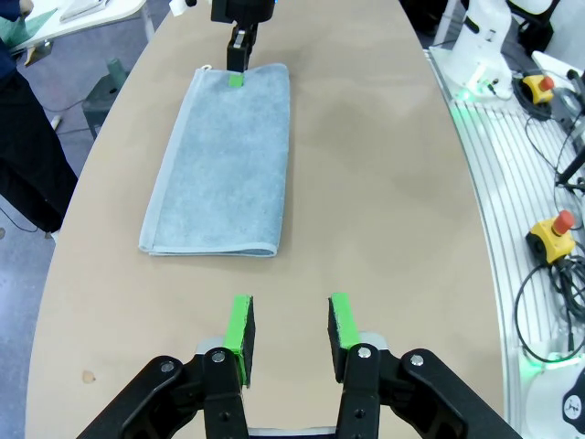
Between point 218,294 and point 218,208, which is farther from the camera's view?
point 218,208

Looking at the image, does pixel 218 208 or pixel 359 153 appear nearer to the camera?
pixel 218 208

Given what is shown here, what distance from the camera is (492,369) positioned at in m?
0.318

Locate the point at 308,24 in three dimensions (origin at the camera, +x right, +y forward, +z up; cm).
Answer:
(3.7, 63.1, 43.8)

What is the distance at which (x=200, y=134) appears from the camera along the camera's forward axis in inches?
18.66

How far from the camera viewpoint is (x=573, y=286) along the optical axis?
47.6 cm

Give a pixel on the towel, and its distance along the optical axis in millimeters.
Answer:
(220, 165), 447 millimeters

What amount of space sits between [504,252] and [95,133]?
5.329 feet

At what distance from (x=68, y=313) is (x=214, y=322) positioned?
7.89 inches

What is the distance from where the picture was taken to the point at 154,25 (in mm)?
2246

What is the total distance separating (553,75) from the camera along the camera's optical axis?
2.512 ft

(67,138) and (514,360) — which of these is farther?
(67,138)

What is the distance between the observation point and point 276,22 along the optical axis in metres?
0.634

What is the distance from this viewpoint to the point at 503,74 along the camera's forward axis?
2.255 ft

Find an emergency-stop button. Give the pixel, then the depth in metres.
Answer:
[557, 228], 0.480 metres

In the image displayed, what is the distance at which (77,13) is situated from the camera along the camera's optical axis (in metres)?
0.743

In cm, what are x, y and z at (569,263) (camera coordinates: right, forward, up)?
(54.7, 48.4, -7.5)

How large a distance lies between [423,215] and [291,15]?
55.0cm

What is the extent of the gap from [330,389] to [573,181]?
794 mm
